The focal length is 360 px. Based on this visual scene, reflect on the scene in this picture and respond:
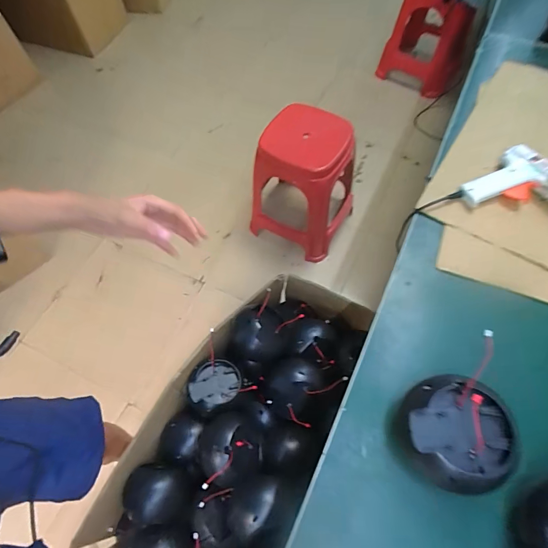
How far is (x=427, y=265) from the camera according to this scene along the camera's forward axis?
1.976ft

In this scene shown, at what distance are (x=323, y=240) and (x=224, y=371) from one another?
753 mm

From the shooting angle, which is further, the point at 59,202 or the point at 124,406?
the point at 124,406

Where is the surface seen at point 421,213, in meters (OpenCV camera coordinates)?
(0.262, -0.107, 0.646)

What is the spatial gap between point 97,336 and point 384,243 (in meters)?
1.18

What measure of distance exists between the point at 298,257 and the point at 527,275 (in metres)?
0.90

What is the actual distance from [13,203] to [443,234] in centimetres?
63.5

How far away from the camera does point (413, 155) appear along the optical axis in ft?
5.42

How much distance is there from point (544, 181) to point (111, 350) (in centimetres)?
135.0

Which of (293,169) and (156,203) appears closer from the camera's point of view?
(156,203)

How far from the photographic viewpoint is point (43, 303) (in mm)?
1402

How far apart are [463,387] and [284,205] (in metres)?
1.23

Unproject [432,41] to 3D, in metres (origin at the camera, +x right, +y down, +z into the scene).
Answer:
(0.821, -1.202, 1.883)

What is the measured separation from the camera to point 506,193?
25.03 inches

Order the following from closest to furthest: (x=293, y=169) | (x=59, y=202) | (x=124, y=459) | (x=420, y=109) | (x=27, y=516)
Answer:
(x=59, y=202) < (x=27, y=516) < (x=124, y=459) < (x=293, y=169) < (x=420, y=109)

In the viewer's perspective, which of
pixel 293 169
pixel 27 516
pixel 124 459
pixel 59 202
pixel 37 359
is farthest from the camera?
pixel 37 359

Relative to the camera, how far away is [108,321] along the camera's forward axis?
4.543 feet

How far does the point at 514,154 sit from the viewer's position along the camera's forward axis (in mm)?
651

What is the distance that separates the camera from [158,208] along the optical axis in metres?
0.49

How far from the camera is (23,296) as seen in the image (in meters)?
1.40

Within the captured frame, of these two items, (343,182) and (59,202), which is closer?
(59,202)

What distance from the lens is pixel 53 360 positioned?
1.31 metres

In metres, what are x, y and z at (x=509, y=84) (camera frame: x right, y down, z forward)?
(0.506, -0.407, 0.785)
